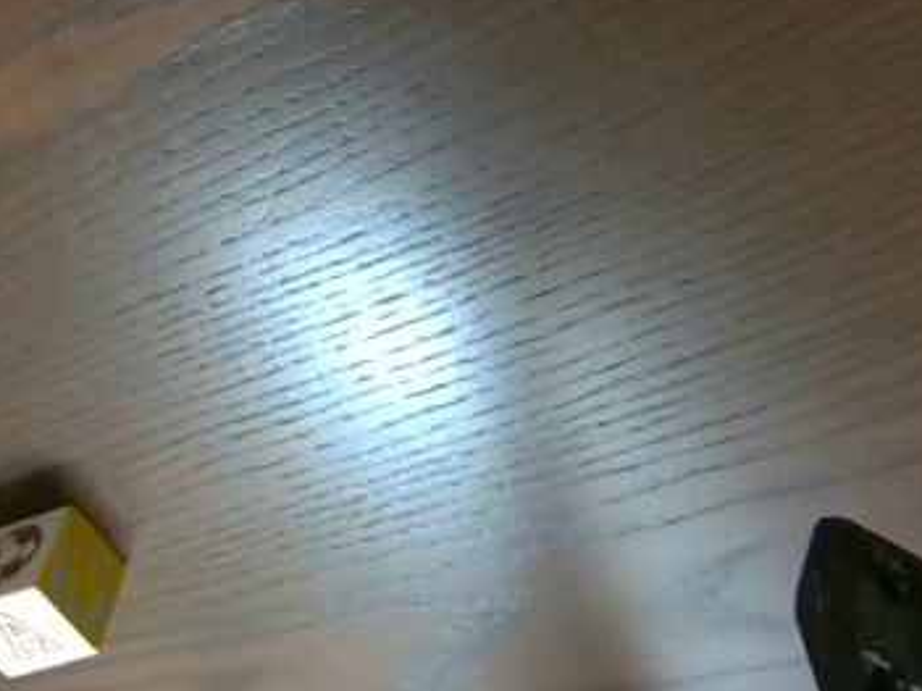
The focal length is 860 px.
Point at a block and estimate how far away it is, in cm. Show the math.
Location: (43, 574)
Endpoints: (19, 524), (62, 662)
Span in the image = √((62 - 19)² + (662 - 524)²) = 145 px
True span ≈ 3.9 cm
Depth = focal length · true span / span in the image = 860 · 3.9 / 145 = 23.1 cm
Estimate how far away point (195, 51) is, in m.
0.174
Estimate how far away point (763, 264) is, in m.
0.192
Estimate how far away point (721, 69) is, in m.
0.171
